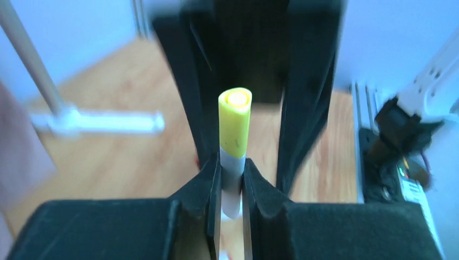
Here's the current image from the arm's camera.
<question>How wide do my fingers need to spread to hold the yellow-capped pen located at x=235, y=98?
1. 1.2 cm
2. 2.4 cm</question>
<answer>1.</answer>
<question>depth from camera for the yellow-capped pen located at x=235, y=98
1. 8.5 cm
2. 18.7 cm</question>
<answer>1.</answer>
